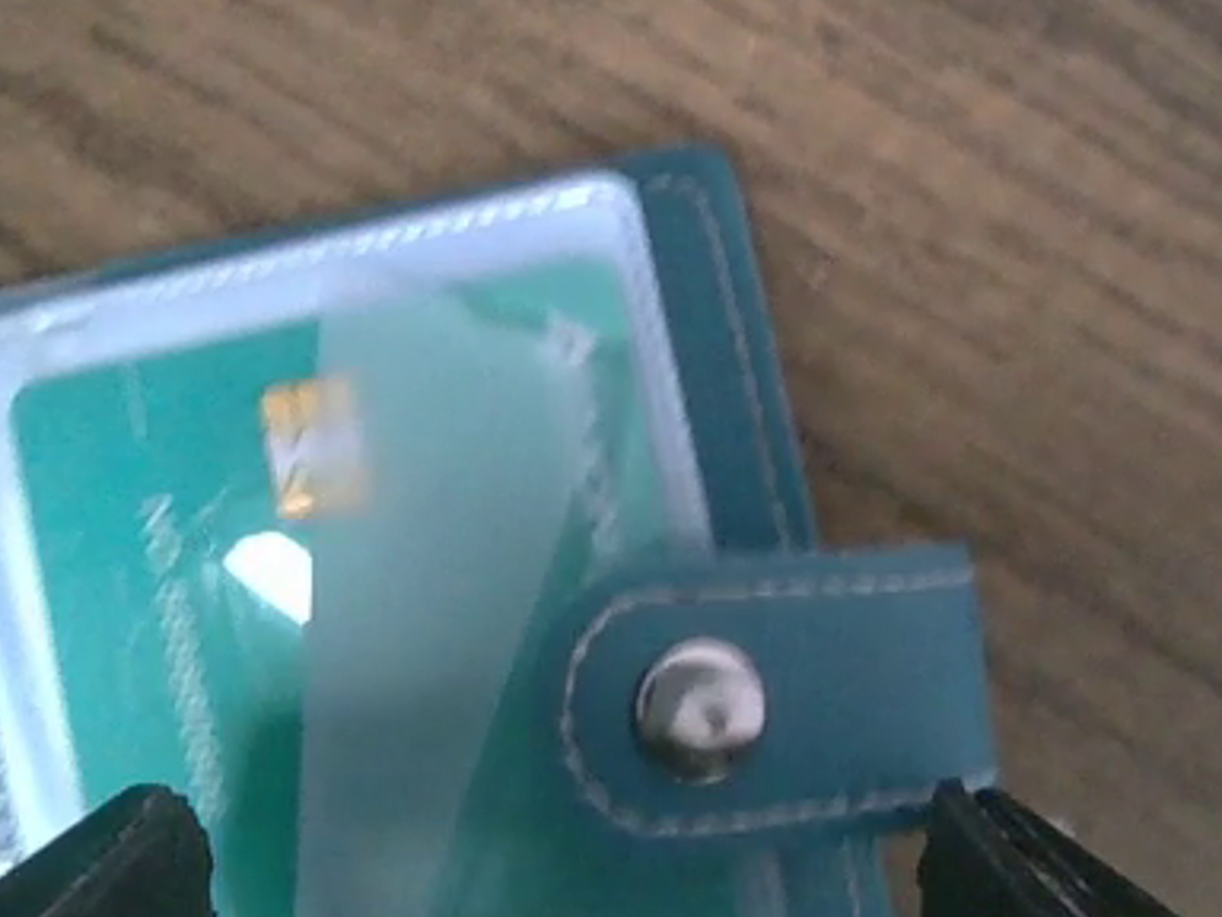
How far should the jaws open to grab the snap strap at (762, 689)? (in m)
0.02 m

